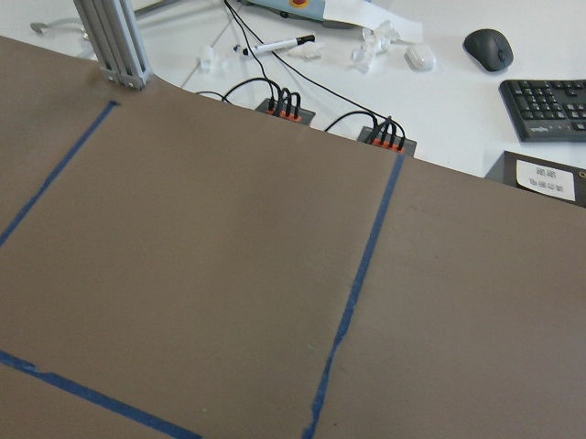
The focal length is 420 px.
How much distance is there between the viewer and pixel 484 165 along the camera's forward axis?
689 mm

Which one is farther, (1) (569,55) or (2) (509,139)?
(1) (569,55)

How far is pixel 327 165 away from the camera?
552 mm

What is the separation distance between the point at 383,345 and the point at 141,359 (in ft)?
0.804

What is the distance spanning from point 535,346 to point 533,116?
0.443 metres

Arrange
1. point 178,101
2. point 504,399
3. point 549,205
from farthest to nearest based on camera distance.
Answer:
point 178,101 > point 549,205 > point 504,399

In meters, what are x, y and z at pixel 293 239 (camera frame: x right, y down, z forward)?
(-0.001, 0.025, 0.496)

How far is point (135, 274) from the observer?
18.39 inches

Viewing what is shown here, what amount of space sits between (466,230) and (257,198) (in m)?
0.256

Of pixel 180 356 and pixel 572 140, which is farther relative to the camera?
pixel 572 140

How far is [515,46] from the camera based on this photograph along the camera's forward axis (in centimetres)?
84.4

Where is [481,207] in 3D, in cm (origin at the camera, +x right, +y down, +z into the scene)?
(23.4, -1.4, 52.9)

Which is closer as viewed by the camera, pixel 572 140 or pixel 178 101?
pixel 178 101

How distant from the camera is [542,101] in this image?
0.741 metres

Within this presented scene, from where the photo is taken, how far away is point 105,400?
0.402 metres

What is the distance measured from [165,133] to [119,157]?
6.7 centimetres

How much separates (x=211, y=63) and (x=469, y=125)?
0.475 meters

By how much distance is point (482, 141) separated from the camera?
71.5 cm

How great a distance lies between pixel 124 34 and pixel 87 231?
24.5cm

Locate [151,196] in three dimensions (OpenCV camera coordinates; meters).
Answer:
(-0.175, -0.027, 0.518)

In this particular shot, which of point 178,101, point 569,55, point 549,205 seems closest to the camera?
point 549,205

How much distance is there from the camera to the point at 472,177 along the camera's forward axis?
0.551 m

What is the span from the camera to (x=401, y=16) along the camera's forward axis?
34.46 inches
